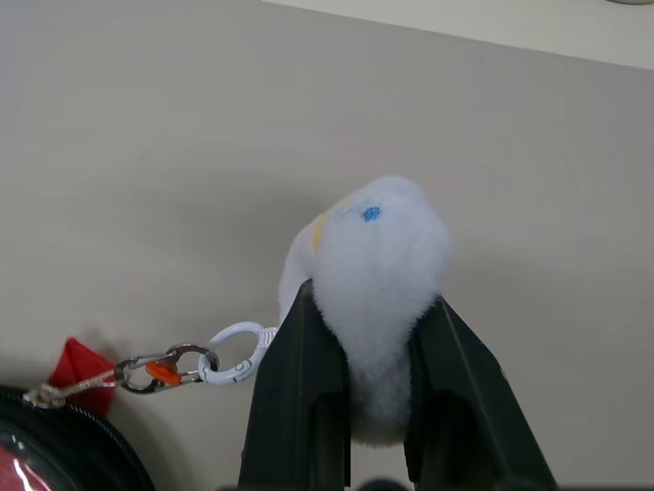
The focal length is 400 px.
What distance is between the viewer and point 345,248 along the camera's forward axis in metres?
0.069

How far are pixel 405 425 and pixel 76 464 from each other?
147 millimetres

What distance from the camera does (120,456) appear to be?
0.155 metres

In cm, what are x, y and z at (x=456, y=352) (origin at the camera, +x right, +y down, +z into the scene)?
(2.1, 1.6, 6.2)

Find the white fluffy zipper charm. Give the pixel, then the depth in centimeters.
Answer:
(378, 240), 6.8 centimeters

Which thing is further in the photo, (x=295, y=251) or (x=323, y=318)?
(x=295, y=251)

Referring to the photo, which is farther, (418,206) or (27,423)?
(27,423)

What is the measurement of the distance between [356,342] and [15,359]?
0.568 feet

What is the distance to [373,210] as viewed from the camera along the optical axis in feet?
0.237

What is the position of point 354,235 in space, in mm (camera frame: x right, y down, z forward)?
(6, -2, 70)

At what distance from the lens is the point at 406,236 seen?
0.068 metres

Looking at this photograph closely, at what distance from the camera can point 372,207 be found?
73mm

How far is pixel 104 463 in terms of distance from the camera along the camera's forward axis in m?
0.153

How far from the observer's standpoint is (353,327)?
0.066 meters

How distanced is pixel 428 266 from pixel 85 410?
6.36 inches

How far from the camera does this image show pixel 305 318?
0.224 ft

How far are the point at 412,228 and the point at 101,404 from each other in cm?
15.9
